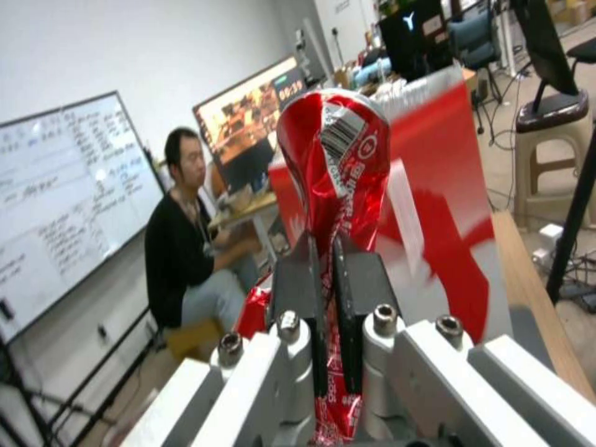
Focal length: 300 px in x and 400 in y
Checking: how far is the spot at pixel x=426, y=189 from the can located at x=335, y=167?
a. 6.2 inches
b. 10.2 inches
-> b. 10.2 inches
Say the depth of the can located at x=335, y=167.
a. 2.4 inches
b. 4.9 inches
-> b. 4.9 inches
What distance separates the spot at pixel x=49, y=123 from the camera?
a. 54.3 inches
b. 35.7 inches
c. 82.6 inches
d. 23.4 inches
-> c. 82.6 inches
